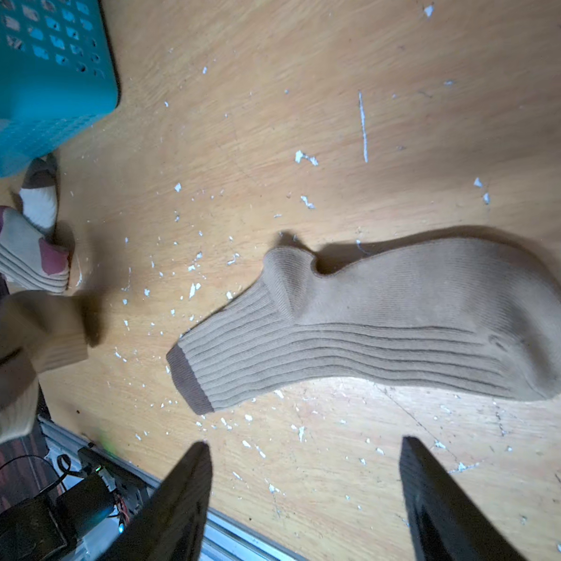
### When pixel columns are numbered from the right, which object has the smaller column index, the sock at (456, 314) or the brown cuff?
the sock

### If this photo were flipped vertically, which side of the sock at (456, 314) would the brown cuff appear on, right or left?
left

